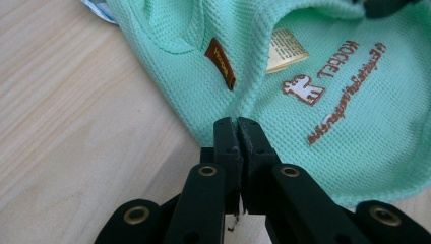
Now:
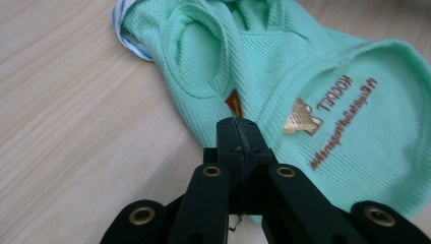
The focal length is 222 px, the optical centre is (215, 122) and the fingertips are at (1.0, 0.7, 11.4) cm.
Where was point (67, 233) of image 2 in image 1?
[46, 205]
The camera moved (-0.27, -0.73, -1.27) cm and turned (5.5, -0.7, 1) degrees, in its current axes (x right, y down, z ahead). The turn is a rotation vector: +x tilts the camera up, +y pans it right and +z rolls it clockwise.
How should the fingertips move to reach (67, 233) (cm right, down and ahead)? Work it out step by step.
In image 1: (46, 205)
Lens distortion: small
Corrected for the turn = (46, 205) rotated by (-5.5, 0.7, -1) degrees = (45, 232)
Parallax in x = 45 - 67 = -22 px
Pixels from centre = 45 - 215 = -170 px
Depth = (focal length · move right - pixels from centre · move ahead) / parallax = (222 · (-0.27) - (-170) · (-1.27)) / (-22) = (-59.94 - 215.9) / (-22) = -275.84 / (-22) = 12.5 cm
Right of the camera ≈ -8.5 cm
Down from the camera ≈ 6.4 cm
Offset = (right, down, depth) - fingertips = (-8.5, 6.4, 12.5) - (1.0, 0.7, 11.4) = (-9.5, 5.7, 1.1) cm
Would closing now pinch that exact spot? no
